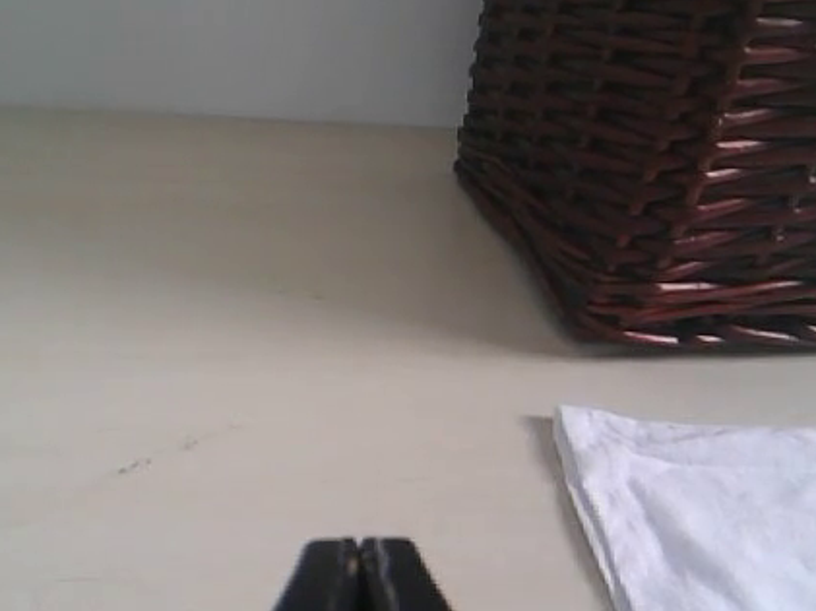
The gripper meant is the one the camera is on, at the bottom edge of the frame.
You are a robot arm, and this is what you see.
the shirt at column 799, row 592 from gripper fingertips	28.5 centimeters
